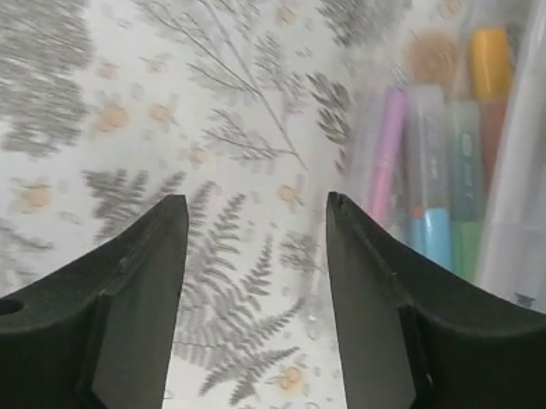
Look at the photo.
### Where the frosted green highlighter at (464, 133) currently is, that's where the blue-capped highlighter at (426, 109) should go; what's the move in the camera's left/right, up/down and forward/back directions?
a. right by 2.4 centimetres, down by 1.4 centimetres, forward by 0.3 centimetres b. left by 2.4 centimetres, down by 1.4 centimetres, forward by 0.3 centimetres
a.

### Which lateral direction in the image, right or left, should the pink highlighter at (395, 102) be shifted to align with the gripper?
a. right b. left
b.

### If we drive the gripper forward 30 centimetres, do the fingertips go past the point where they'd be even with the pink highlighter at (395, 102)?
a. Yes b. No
a.

